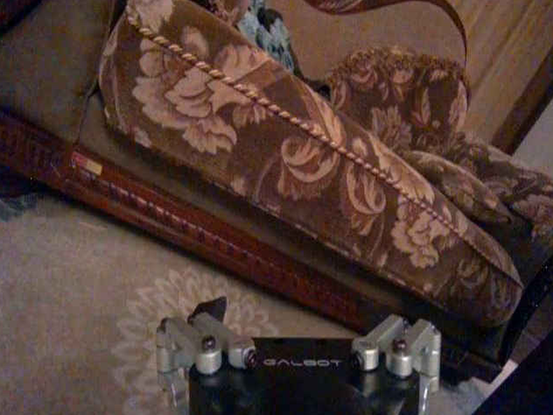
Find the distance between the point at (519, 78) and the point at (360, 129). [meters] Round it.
2.77 m.

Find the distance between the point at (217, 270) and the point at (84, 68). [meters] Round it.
0.49 m.

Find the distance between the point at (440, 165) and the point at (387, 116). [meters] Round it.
0.32 m.

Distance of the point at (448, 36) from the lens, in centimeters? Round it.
158 cm.

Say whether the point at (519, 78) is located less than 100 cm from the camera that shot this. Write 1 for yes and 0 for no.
0

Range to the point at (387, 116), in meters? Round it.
1.26 m.

